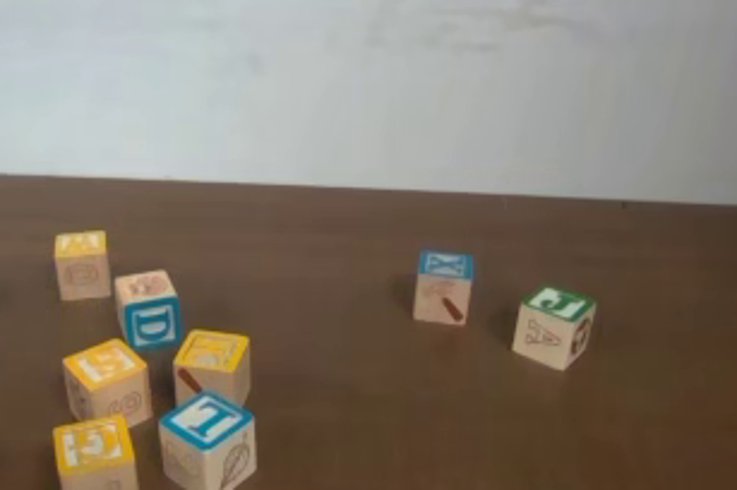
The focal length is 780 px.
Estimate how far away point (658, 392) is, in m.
0.40
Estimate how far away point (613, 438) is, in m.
0.37
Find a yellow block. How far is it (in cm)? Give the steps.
Pixel: (92, 443)
Edges: (57, 450), (128, 439)
Size in pixels = sqrt((128 - 57)^2 + (450 - 439)^2) = 72 px
Real size: about 2.9 cm
Distance from the camera = focal length * real size / size in pixels = 780 * 2.9 / 72 = 31.4 cm
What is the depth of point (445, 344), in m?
0.44
